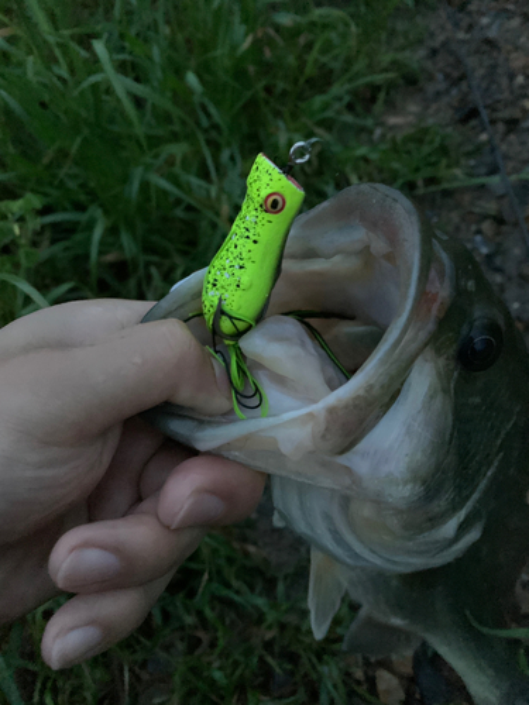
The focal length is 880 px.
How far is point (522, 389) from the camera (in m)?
0.228
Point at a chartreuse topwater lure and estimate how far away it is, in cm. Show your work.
Pixel: (250, 268)
Edges: (236, 412), (295, 144)
Size in pixels = sqrt((295 - 236)^2 + (412 - 144)^2) = 274 px
True size: about 6.3 cm
Distance = focal length * true size / size in pixels = 880 * 6.3 / 274 = 20.2 cm
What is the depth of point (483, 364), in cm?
21.2
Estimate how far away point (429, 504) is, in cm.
21.6
